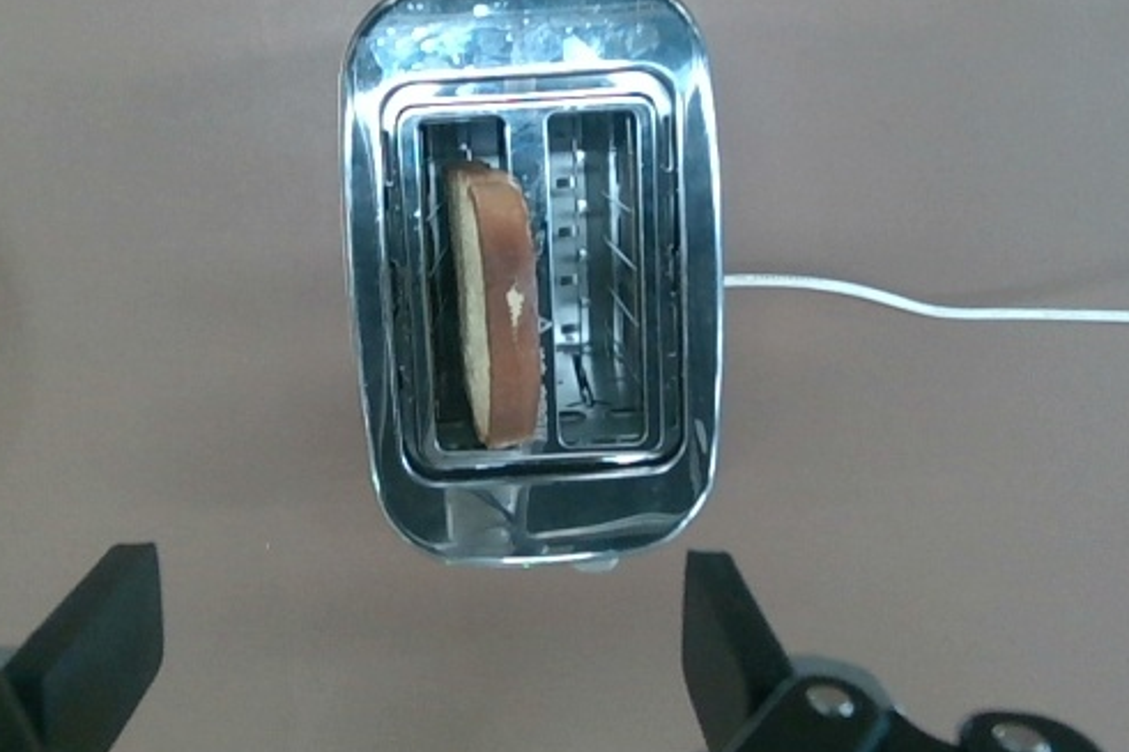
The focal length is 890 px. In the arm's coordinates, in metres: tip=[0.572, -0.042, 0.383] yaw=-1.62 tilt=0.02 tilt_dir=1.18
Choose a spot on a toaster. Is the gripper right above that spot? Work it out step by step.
Toaster: pixel (532, 270)
Spot straight below the gripper: (468, 353)
Offset right in the image ≈ 0.023 m
Offset up in the image ≈ 0.035 m
Image right, in the arm's axes = (cos(yaw), sin(yaw)) = (cos(-1.62), sin(-1.62)) = (-0.049, -0.999)
Image up, in the arm's axes = (-sin(yaw), cos(yaw)) = (0.999, -0.049)
Move = offset right · image right + offset up · image up = 0.023 · (-0.049, -0.999) + 0.035 · (0.999, -0.049) = (0.034, -0.025) m
Target = tip + move = (0.572, -0.042) + (0.034, -0.025) = (0.606, -0.067) m
Distance to move = √(0.034² + (-0.025)²) = 0.042 m
Lined up (within 0.02 m)? 0.042 ≥ 0.02, so no
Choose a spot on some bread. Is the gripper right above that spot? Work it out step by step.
Bread: pixel (500, 307)
Spot straight below the gripper: (468, 353)
Offset right in the image ≈ 0.012 m
Offset up in the image ≈ 0.023 m
Image right, in the arm's axes = (cos(yaw), sin(yaw)) = (cos(-1.62), sin(-1.62)) = (-0.049, -0.999)
Image up, in the arm's axes = (-sin(yaw), cos(yaw)) = (0.999, -0.049)
Move = offset right · image right + offset up · image up = 0.012 · (-0.049, -0.999) + 0.023 · (0.999, -0.049) = (0.022, -0.013) m
Target = tip + move = (0.572, -0.042) + (0.022, -0.013) = (0.594, -0.055) m
Distance to move = √(0.022² + (-0.013)²) = 0.026 m
Lined up (within 0.02 m)? 0.026 ≥ 0.02, so no
